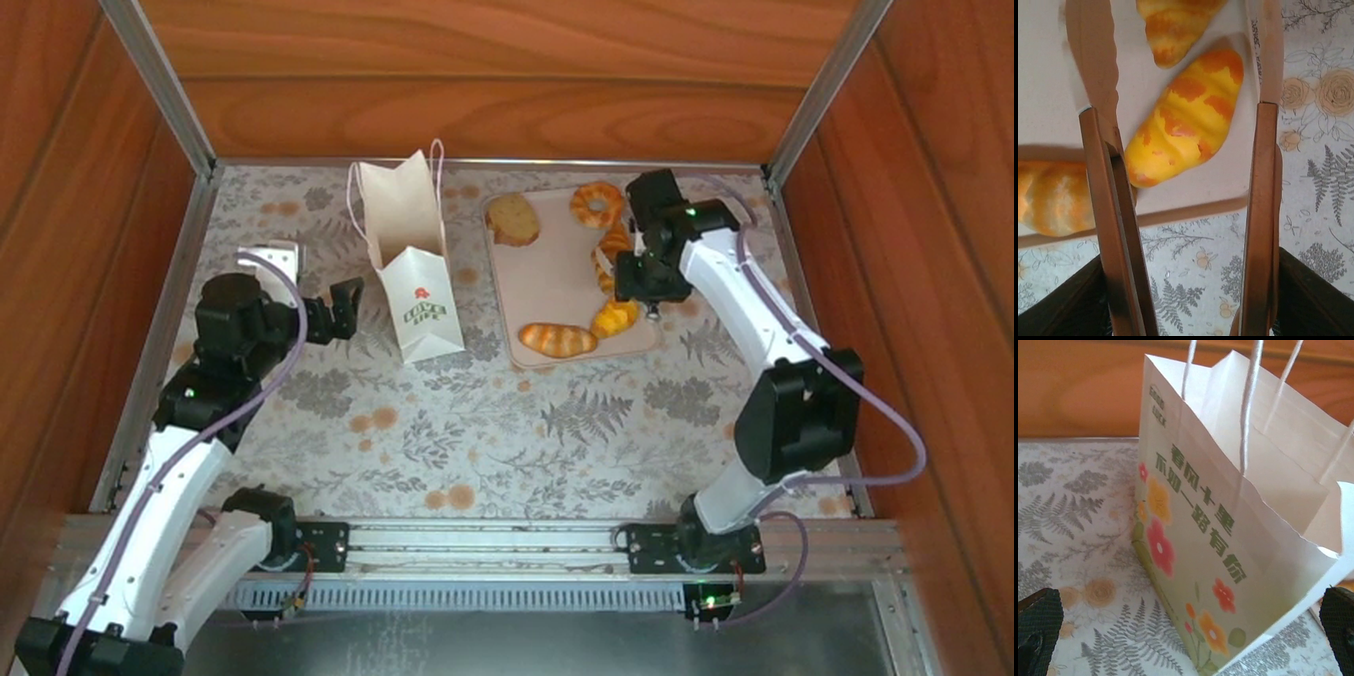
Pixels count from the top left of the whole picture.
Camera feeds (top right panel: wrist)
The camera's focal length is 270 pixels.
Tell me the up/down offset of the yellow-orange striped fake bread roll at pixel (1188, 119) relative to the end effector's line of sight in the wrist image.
0.017 m up.

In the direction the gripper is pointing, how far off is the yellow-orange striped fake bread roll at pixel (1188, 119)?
0.118 m.

